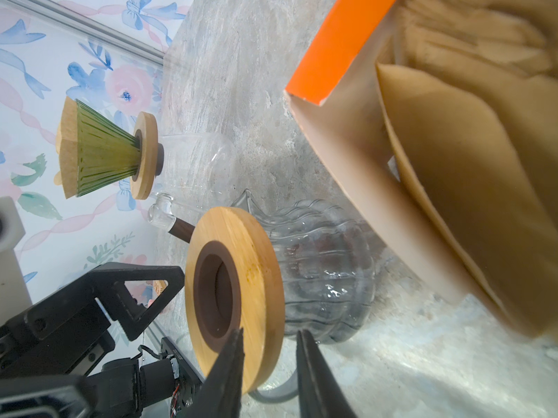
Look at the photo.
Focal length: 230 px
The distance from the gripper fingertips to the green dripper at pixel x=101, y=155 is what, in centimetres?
roughly 24.2 centimetres
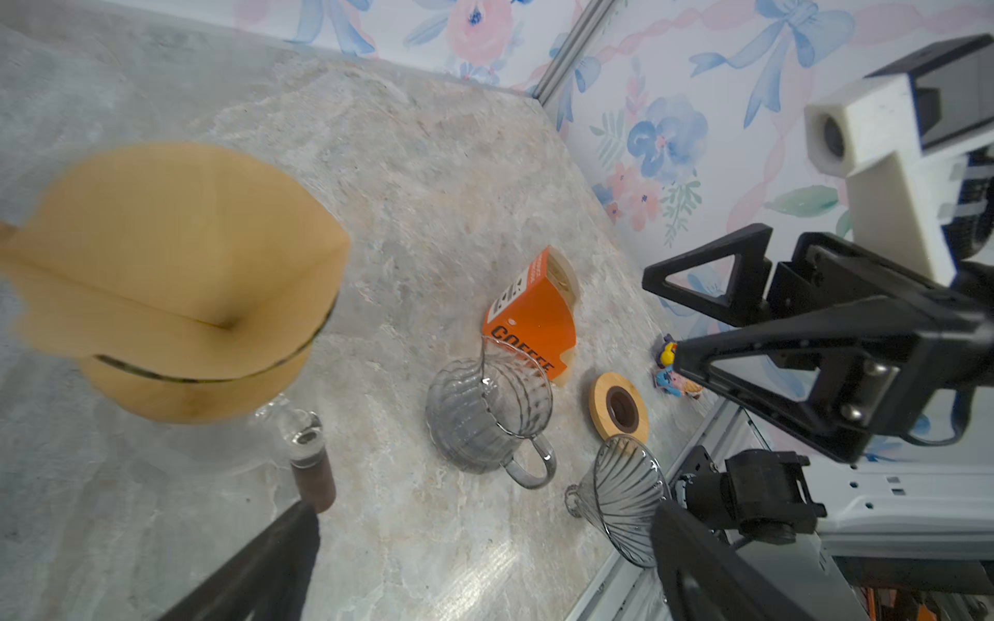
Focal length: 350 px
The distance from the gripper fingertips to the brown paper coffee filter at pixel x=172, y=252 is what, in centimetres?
roughly 17.3 centimetres
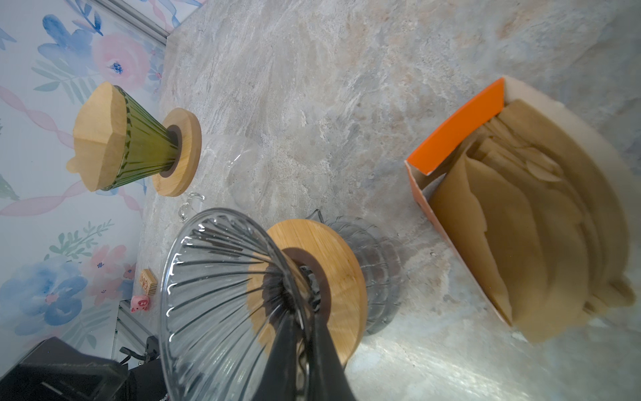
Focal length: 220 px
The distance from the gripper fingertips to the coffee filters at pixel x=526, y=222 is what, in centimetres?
roughly 12.6 centimetres
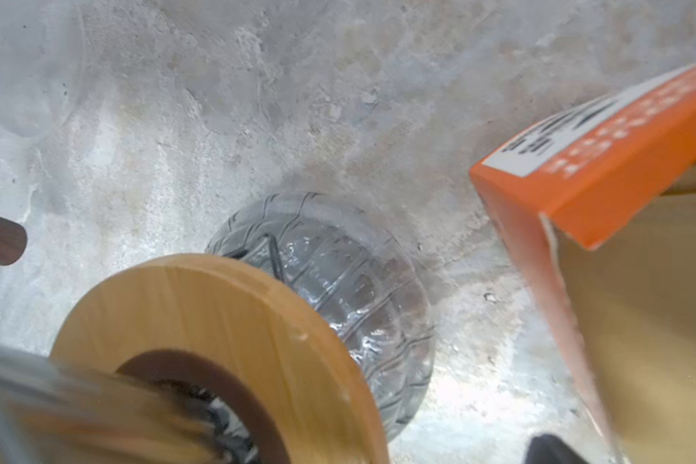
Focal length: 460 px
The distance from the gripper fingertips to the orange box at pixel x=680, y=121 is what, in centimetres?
roughly 8.7 centimetres
